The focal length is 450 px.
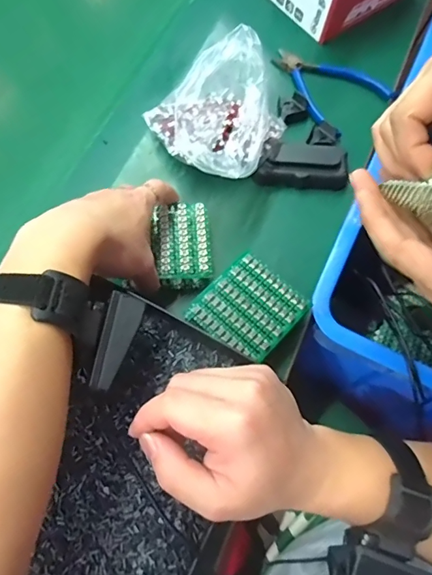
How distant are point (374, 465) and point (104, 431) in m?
0.20

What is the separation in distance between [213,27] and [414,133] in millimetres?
440

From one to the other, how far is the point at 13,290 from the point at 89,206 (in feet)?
0.31

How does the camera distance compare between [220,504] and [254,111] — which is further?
[254,111]

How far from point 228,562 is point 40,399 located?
37.9 cm

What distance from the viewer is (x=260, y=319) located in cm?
41.4

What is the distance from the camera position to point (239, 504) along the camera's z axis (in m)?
0.27

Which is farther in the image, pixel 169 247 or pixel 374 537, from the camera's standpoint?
pixel 169 247

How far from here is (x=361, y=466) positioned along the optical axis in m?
0.30

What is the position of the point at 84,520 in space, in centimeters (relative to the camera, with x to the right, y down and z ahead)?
(-9.7, 17.1, 33.1)

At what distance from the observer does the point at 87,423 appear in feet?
1.16

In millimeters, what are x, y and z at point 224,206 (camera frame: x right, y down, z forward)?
(10, -92, 513)

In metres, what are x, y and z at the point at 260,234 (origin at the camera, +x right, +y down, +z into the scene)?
(0.050, -0.061, 0.513)

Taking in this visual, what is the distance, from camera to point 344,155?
50.4cm

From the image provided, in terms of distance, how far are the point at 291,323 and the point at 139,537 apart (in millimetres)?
212

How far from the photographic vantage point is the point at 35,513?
23.3 centimetres

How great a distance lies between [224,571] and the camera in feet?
1.66

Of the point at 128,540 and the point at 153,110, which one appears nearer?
the point at 128,540

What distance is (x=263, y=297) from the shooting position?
0.42 metres

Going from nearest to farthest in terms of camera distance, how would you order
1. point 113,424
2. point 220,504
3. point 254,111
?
1. point 220,504
2. point 113,424
3. point 254,111

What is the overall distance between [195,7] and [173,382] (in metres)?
0.57

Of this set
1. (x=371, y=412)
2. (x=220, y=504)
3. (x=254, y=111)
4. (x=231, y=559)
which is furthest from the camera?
(x=371, y=412)

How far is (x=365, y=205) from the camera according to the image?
0.990 feet
